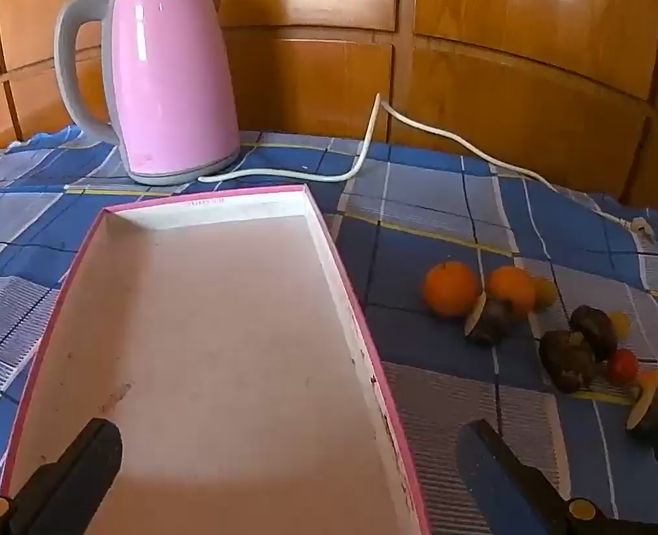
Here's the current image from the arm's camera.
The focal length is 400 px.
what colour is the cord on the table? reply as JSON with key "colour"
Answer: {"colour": "white"}
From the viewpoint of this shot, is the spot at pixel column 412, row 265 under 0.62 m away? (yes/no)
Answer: Yes
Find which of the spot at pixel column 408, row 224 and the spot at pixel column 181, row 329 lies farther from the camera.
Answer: That would be the spot at pixel column 408, row 224.
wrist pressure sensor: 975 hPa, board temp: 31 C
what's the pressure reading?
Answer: 975 hPa
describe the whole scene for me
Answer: An empty shallow box with a pink rim sits on a blue and grey checked cloth, with a pink kettle-like jug with a grey handle behind it. To the right are orange, dark brown and red round items that look like fruit, and a white cord runs across the back. Two dark gripper fingers show at the bottom, and there is a wall of brown panels behind.
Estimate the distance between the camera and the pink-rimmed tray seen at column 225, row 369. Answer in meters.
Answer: The depth is 0.220 m.
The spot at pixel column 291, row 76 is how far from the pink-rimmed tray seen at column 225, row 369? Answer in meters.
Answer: ~0.447 m
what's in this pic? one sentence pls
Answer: A robot gripper's view of an empty pink-edged box on a checked cloth, with a pink jug behind it and a scatter of fruit-like items to the right.
